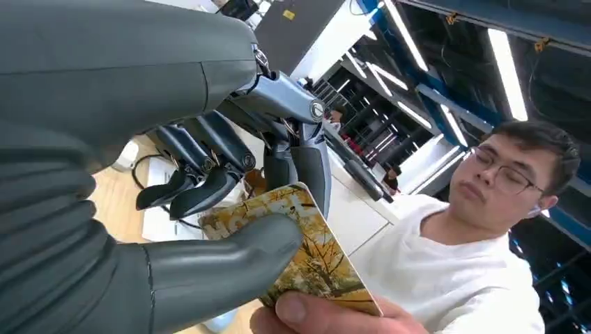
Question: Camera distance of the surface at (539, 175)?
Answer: 48.1 centimeters

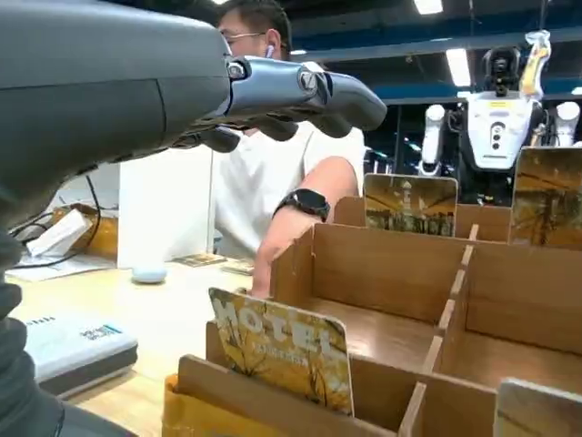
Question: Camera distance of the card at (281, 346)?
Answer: 13.0 centimeters

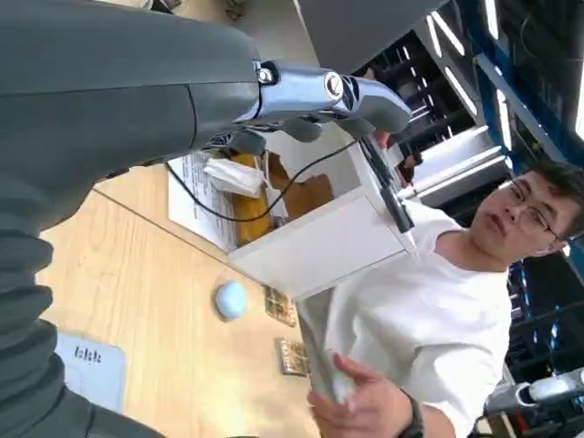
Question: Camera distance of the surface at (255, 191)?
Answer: 65.7 centimeters

